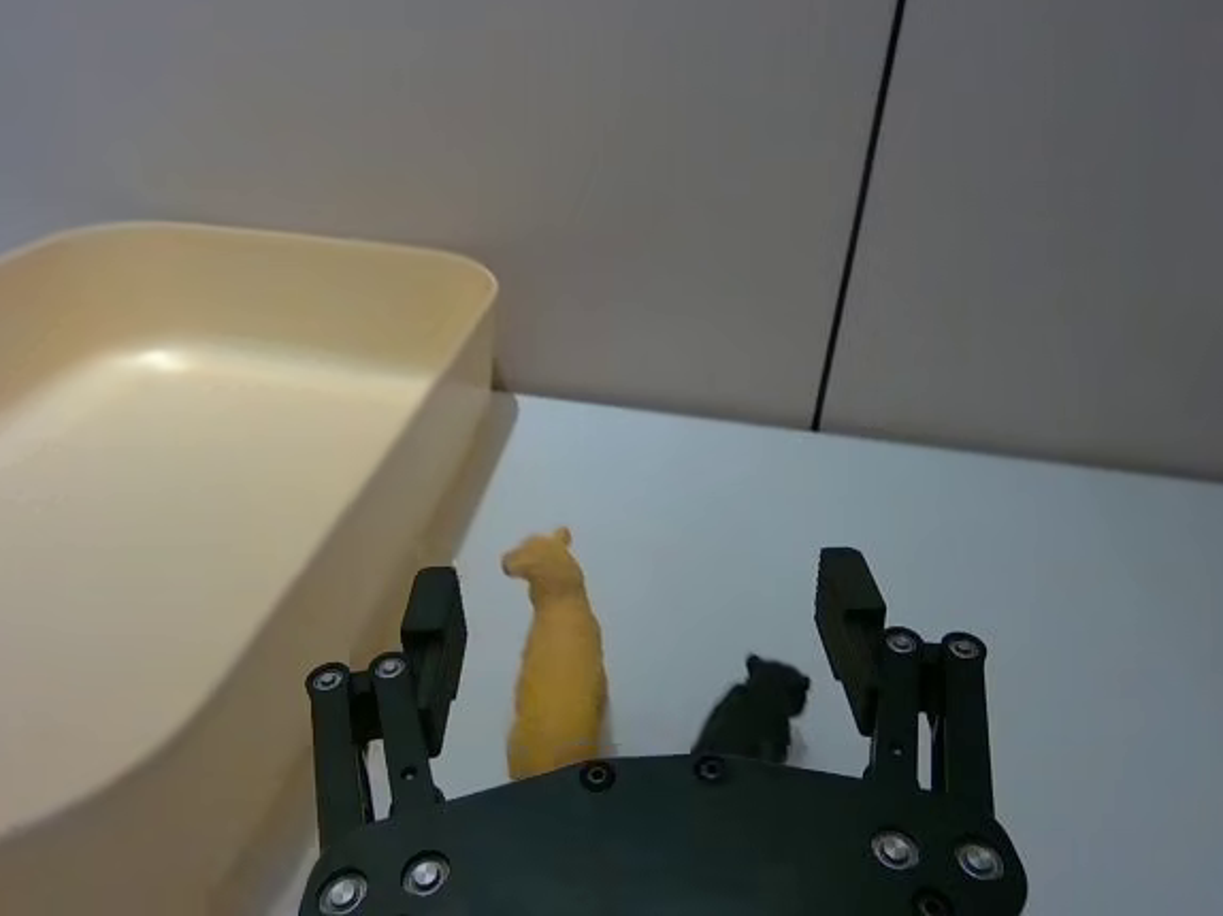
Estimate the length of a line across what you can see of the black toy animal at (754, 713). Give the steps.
True size ≈ 2.7 cm
Edges: (719, 701), (792, 726)
Apparent size = √((792 − 719)² + (726 − 701)²) = 77 px
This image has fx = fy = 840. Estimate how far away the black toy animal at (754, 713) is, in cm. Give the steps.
Distance from the camera = focal length × true size / apparent size = 840 × 2.7 / 77 = 29.5 cm
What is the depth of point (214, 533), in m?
0.373
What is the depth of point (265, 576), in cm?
35.3
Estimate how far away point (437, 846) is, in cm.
10.6
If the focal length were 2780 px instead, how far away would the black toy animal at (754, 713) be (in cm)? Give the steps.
Distance from the camera = focal length × true size / apparent size = 2780 × 2.7 / 77 = 97.5 cm
